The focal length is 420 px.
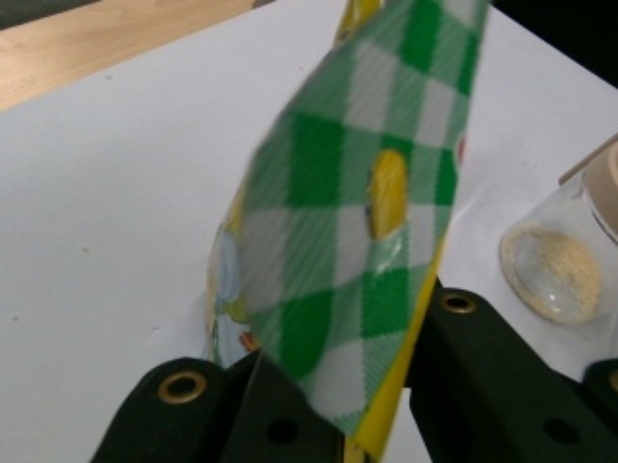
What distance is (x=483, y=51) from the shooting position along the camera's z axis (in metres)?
0.428

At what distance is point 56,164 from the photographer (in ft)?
0.783

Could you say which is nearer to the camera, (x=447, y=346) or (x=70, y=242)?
(x=447, y=346)

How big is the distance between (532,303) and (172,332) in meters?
0.220

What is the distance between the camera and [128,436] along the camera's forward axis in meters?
0.055

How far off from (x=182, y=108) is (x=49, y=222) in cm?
11.3

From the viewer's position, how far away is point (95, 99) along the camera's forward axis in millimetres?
270

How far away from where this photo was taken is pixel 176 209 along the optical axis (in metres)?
0.243

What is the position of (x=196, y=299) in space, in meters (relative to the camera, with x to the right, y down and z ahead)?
(-0.058, 0.036, 0.218)

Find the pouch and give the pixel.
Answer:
(362, 193)

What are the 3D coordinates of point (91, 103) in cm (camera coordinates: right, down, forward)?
(-13.8, -8.2, 26.8)

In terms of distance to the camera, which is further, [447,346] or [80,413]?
[80,413]

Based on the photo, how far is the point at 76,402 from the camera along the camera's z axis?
7.13 inches

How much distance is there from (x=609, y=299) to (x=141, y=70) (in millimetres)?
333

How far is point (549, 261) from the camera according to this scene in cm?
25.0

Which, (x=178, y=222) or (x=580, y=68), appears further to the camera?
(x=580, y=68)

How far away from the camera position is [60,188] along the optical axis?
0.762 ft

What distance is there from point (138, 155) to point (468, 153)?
0.810 feet
